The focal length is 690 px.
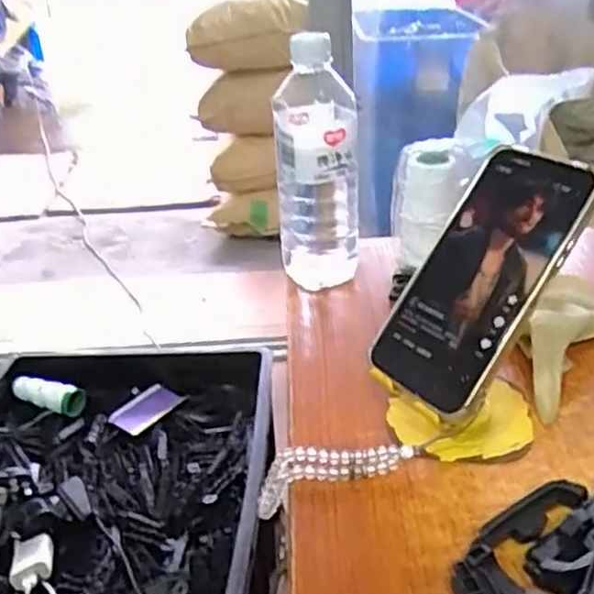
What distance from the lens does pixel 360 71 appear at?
5.177 feet

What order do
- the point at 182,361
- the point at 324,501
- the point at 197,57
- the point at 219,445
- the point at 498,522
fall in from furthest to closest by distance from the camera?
the point at 197,57 → the point at 182,361 → the point at 219,445 → the point at 324,501 → the point at 498,522

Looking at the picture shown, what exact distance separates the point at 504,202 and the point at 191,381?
72.4 cm

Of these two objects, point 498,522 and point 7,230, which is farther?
point 7,230

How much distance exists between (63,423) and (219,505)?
29.8cm

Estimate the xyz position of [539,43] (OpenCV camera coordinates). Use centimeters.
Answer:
(50.0, -52.3, 137.3)

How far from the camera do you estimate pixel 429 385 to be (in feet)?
1.333

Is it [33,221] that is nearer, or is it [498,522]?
[498,522]

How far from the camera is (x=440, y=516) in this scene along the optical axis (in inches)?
15.02

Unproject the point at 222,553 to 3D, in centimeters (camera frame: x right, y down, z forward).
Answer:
(-8.2, 28.3, 78.0)

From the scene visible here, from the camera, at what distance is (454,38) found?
1.989 m

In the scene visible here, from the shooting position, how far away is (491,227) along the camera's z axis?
1.387 ft

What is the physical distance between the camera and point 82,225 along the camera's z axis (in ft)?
7.754

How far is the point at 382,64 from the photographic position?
166.6 cm

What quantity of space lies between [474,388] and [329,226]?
243 millimetres

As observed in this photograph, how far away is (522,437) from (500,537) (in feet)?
0.303

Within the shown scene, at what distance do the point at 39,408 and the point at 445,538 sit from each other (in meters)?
0.803

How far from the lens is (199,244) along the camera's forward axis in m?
2.182

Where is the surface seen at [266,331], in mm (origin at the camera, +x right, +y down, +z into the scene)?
(-73, 81, 1656)

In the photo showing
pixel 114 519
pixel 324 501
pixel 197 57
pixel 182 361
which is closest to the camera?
pixel 324 501

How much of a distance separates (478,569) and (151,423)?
0.708 metres

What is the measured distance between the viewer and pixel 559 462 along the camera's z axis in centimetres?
41.2
